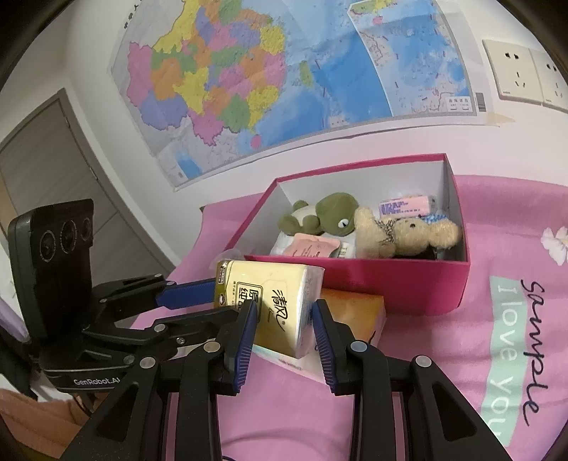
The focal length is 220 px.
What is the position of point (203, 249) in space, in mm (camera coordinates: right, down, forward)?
(-220, 1, 561)

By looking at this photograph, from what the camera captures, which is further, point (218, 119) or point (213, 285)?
point (218, 119)

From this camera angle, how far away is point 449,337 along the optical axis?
158mm

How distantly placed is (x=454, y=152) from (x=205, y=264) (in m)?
0.541

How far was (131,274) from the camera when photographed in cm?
118.6

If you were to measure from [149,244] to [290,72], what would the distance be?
1406 millimetres

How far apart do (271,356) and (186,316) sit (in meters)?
0.115

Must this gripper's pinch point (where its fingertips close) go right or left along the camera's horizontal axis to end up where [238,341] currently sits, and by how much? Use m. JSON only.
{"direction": "left", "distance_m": 0.020}

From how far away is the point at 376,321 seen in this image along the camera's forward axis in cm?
17.5

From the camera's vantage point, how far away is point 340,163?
1.173 ft

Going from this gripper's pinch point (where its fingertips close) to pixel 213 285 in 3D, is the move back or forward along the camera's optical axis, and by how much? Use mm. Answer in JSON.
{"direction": "forward", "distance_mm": 27}

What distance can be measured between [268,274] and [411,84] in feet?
1.003

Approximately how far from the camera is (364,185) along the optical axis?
0.992ft

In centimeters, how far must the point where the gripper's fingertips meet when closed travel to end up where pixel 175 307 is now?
9.1

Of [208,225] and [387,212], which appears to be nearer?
[387,212]

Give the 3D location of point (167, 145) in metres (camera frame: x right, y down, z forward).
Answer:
(-0.379, -0.331, 0.571)

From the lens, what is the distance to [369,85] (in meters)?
0.229

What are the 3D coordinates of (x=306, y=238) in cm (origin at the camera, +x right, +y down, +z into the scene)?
(2.9, -1.4, 29.9)

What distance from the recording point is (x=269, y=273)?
12.4 cm

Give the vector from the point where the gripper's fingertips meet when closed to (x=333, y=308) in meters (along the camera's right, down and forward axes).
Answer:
(0.043, 0.019, 0.065)

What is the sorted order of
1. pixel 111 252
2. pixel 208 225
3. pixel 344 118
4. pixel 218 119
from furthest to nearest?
pixel 111 252 → pixel 208 225 → pixel 218 119 → pixel 344 118

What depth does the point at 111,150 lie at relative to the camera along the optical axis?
0.850 m

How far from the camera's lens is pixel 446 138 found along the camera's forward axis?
0.722 feet

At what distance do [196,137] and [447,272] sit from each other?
58.7 cm

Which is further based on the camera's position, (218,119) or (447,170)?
(218,119)

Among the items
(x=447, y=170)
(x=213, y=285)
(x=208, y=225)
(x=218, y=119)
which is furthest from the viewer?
(x=208, y=225)

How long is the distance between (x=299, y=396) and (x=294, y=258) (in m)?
0.146
